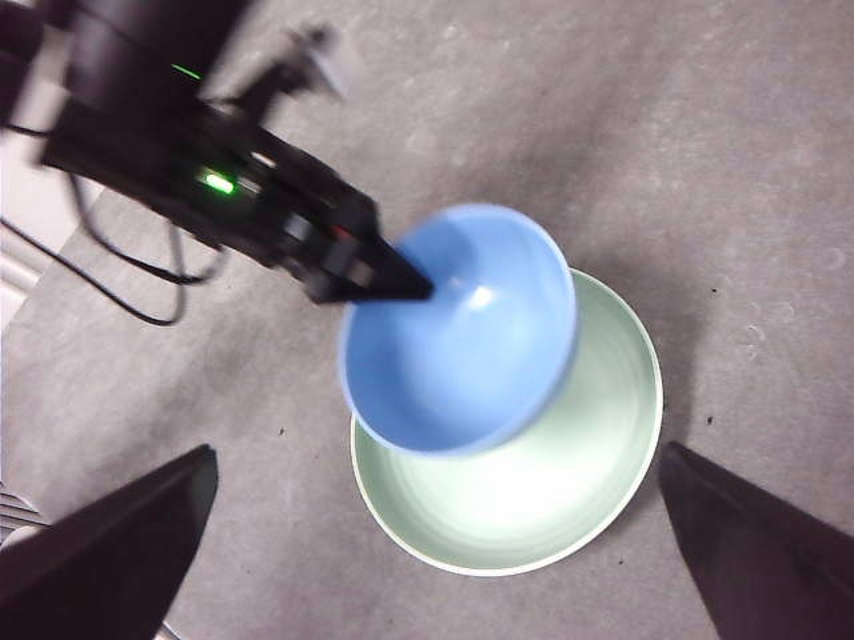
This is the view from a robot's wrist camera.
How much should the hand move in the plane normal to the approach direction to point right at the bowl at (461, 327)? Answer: right by 13 mm; down by 62 mm
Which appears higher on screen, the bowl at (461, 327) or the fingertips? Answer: the bowl at (461, 327)
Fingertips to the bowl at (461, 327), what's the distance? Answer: 236 mm
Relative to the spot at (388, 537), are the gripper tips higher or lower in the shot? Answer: higher
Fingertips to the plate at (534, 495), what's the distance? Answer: 246 mm
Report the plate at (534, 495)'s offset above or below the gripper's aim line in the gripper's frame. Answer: down by 151 mm
